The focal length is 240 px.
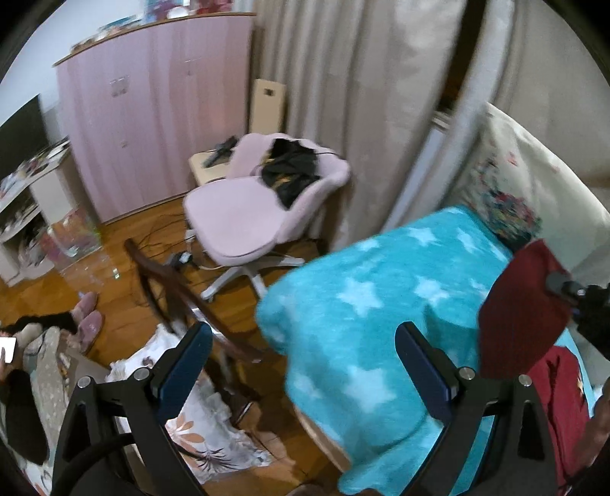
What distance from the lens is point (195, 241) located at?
1.27m

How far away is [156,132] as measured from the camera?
1.03 m

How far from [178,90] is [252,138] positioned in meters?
0.61

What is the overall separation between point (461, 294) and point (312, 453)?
83.7 centimetres

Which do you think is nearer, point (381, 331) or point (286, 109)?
point (381, 331)

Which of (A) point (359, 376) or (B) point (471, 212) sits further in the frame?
(B) point (471, 212)

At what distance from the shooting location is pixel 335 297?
11.20 inches

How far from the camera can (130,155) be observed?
103.9cm

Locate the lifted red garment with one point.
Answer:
(522, 309)

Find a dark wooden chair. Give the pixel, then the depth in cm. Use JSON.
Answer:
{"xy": [179, 298], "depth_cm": 30.5}

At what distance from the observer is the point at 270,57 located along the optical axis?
86.1 cm

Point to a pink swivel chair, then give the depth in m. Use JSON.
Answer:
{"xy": [244, 214], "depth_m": 0.813}

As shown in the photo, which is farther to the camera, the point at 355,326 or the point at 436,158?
the point at 436,158

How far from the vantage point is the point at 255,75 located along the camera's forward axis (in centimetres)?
104.6

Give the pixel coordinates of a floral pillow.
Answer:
(526, 191)

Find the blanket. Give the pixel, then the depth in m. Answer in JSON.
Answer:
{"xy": [366, 305], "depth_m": 0.278}

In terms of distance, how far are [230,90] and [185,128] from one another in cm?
34.6

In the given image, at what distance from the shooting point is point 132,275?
3.596ft

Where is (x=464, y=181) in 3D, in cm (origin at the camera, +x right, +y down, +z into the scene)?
(38.5, -18.2, 44.5)

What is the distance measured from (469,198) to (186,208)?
36.74 inches

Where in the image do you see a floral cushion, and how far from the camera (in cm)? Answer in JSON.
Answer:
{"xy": [198, 431], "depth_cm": 39.6}

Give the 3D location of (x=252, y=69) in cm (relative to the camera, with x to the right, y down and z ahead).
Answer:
(-30.3, -108.5, 101.3)

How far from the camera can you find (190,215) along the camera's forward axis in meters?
0.78
